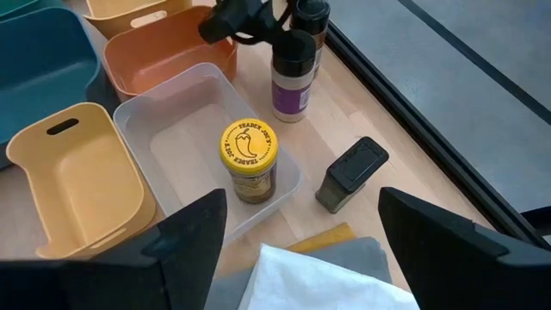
gripper advance to level with the yellow-lidded jar (mm): 115
the yellow-lidded jar left/right of gripper: left
